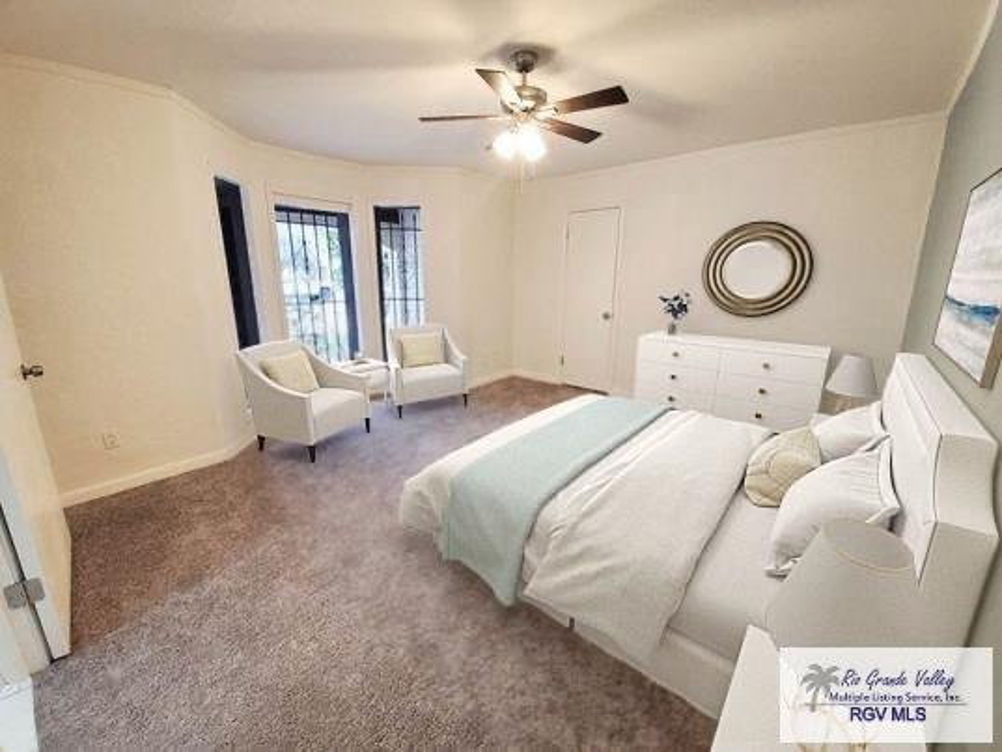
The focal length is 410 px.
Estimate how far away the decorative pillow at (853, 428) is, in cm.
169.9
